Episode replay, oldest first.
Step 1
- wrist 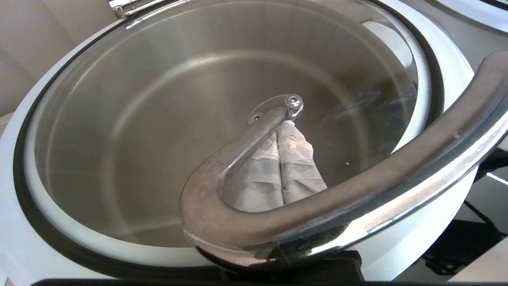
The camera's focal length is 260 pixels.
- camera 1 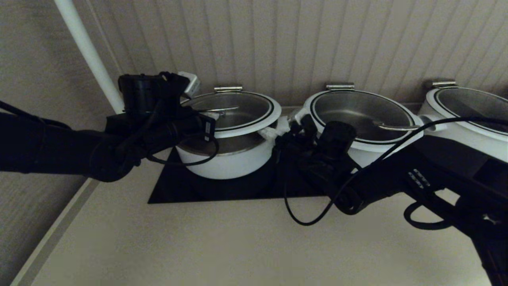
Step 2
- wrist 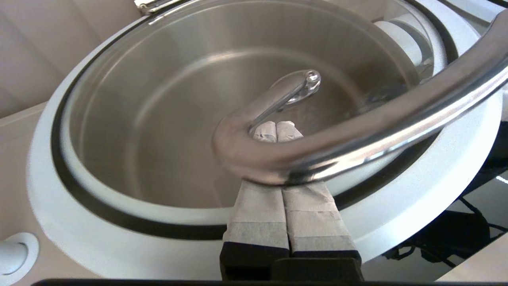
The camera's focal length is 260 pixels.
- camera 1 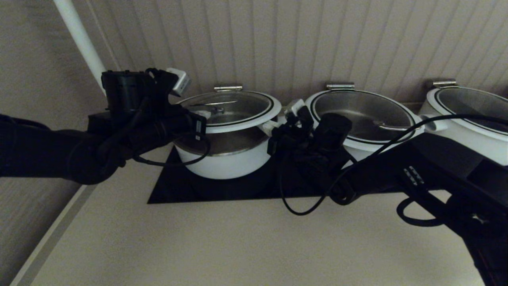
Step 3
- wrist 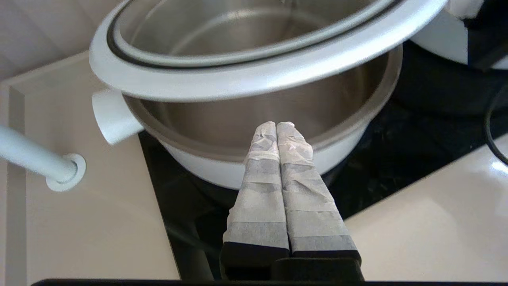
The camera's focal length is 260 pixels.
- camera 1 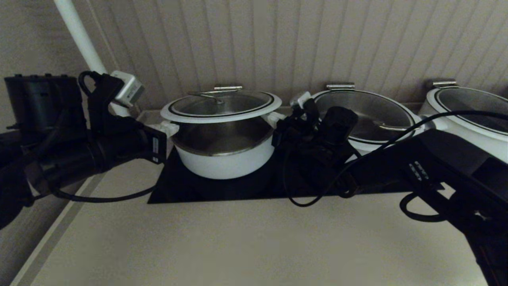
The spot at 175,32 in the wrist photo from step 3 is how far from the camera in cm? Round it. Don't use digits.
thirty-six centimetres
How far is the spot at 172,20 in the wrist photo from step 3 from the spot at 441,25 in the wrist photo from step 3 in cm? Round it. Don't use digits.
thirty-seven centimetres
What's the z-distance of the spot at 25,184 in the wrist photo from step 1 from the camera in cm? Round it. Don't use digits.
seventeen centimetres
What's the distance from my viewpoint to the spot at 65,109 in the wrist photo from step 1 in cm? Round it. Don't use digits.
twenty-three centimetres
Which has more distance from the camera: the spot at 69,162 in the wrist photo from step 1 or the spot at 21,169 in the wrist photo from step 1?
the spot at 69,162 in the wrist photo from step 1
